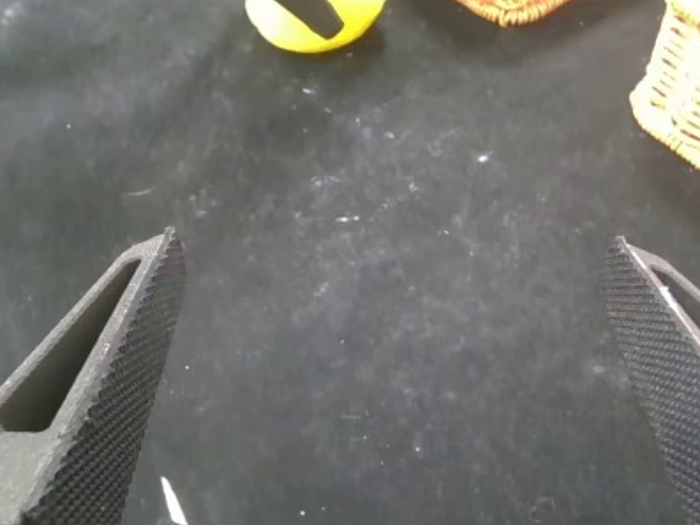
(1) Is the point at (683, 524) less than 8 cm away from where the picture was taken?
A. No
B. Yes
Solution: A.
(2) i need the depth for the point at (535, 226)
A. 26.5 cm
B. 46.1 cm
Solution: A.
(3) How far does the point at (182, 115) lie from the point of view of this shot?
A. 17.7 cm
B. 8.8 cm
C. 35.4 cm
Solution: C.
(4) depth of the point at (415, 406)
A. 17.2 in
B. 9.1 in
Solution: B.
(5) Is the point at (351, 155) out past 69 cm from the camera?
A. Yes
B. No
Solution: B.
